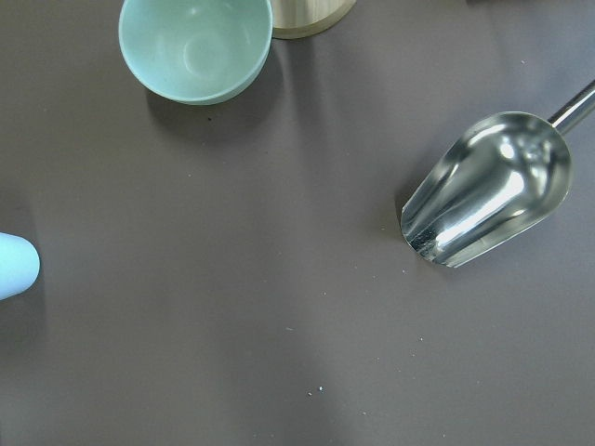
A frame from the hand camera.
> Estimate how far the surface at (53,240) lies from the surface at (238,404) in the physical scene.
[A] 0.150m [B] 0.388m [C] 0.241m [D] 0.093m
C
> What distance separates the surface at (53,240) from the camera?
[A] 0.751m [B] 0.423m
B
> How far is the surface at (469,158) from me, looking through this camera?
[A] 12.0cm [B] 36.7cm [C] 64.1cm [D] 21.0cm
B
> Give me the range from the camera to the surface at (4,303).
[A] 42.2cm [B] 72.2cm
A
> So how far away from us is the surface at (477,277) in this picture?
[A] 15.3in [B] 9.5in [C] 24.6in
A
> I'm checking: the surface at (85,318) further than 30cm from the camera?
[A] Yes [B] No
A
